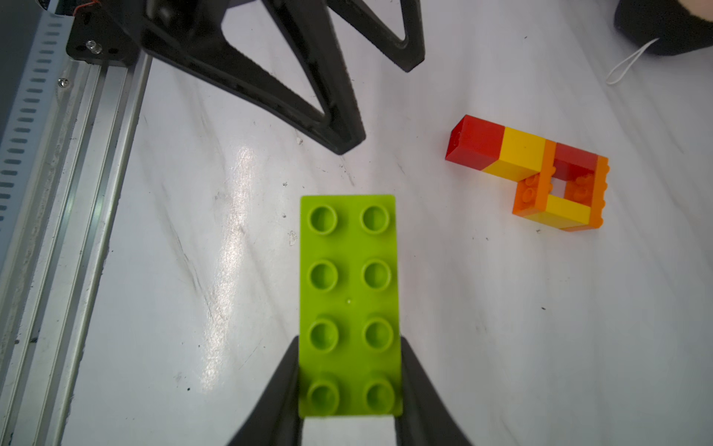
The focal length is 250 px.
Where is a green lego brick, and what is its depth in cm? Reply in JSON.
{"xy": [350, 338], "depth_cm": 7.6}
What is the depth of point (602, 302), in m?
0.24
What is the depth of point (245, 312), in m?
0.23
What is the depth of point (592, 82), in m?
0.28
